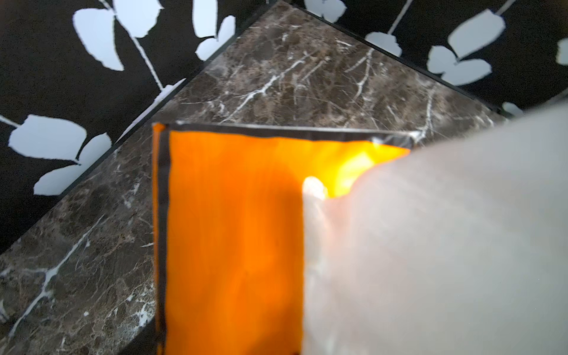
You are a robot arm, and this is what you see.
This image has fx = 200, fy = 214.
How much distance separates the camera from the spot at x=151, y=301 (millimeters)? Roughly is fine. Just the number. 301
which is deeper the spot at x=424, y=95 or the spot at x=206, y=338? spot at x=424, y=95
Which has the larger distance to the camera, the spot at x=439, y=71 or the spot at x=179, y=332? spot at x=439, y=71
